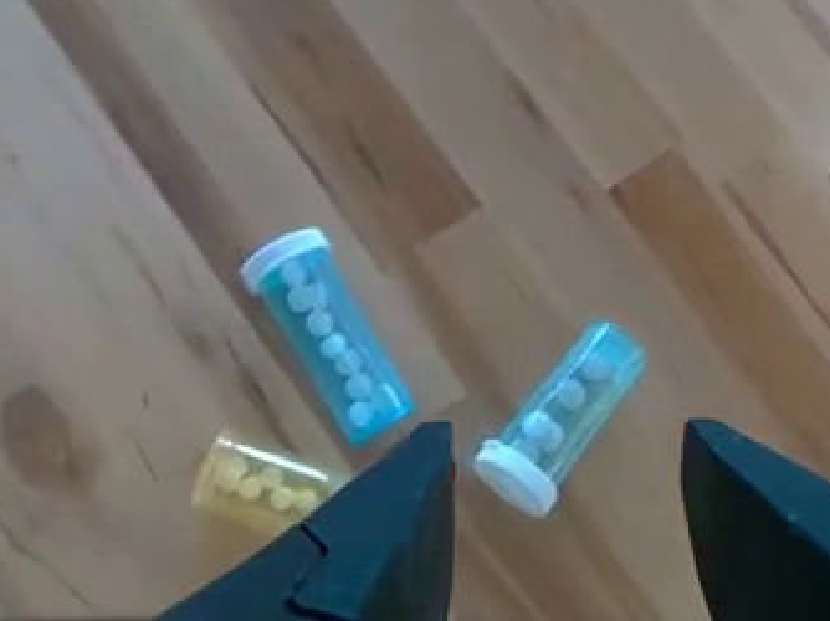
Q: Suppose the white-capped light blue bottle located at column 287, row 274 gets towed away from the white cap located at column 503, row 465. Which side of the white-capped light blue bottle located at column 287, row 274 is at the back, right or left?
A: Right
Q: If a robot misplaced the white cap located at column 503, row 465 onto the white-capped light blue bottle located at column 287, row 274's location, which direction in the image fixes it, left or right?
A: Right
